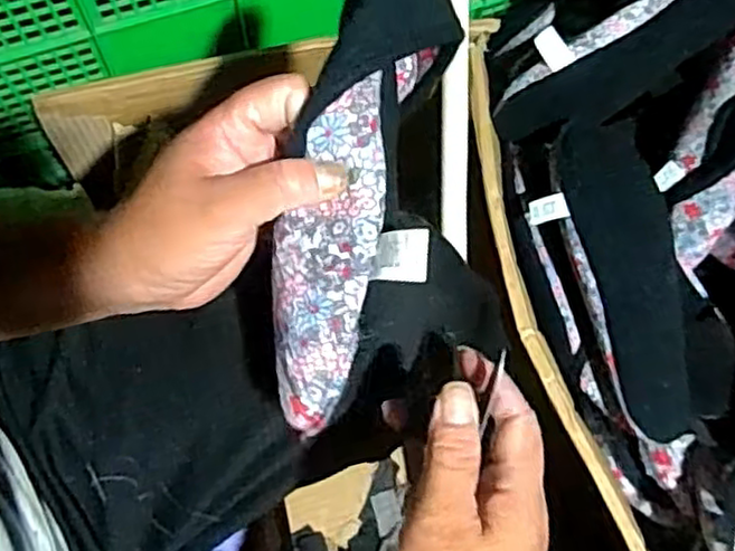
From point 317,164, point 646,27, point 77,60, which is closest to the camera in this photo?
point 317,164

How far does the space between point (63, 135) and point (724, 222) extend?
0.59 m

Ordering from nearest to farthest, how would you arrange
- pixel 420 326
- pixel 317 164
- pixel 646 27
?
pixel 317 164
pixel 420 326
pixel 646 27

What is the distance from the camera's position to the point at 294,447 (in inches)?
18.18

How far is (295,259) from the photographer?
333mm

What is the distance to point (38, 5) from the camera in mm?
649

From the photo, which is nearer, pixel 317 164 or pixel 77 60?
pixel 317 164

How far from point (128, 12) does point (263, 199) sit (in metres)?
0.47

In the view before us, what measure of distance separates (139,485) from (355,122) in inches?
10.01

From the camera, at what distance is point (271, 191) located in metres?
0.32

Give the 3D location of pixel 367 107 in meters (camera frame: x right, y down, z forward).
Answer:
(0.000, -0.074, 0.327)

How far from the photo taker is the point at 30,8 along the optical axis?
64.8cm

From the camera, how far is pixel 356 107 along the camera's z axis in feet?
1.06

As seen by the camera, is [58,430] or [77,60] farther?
[77,60]

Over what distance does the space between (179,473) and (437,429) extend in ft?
0.61

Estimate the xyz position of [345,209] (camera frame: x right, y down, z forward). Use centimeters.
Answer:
(-1.0, -2.9, 32.8)

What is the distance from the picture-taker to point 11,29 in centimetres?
66.2

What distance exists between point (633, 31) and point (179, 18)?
0.42 meters

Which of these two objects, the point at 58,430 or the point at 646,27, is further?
the point at 646,27

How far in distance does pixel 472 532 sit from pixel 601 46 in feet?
1.50

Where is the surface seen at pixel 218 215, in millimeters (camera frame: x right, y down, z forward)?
(-62, -26, 316)

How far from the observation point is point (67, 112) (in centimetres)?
69.0

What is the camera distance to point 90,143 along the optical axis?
712 millimetres
